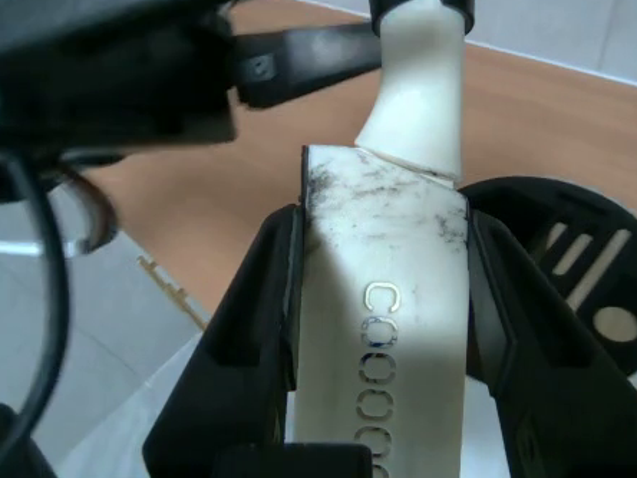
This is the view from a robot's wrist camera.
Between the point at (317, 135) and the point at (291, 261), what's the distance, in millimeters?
609 millimeters
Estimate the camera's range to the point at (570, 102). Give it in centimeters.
61.7 centimeters
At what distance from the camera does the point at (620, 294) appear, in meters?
0.225 meters
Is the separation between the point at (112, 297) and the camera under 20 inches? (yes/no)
no
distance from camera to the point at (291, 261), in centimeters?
10.4 centimeters
